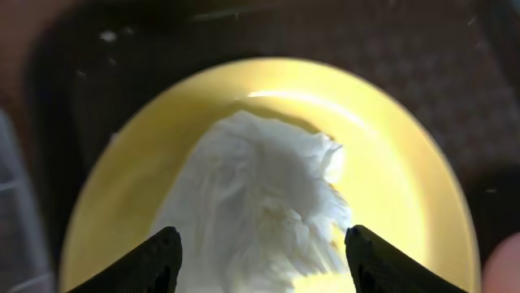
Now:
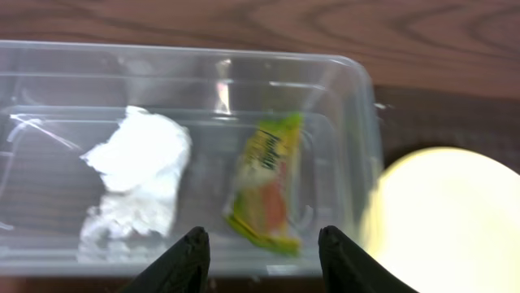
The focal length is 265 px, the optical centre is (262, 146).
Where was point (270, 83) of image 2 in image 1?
out of view
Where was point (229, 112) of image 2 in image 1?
out of view
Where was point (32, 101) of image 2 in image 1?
out of view
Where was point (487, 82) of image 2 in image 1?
out of view
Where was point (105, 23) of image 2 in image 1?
out of view
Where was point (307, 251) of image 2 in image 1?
out of view
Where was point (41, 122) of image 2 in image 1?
out of view
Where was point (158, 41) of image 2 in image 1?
out of view
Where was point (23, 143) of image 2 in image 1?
out of view
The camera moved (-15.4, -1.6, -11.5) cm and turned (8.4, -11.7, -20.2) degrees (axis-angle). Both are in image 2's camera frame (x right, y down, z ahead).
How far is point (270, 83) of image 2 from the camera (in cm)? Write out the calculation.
In image 1: out of view, so can't triangulate
Estimated depth ≈ 20.9 cm
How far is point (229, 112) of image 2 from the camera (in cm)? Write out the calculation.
In image 1: out of view, so can't triangulate
Estimated depth ≈ 26.3 cm
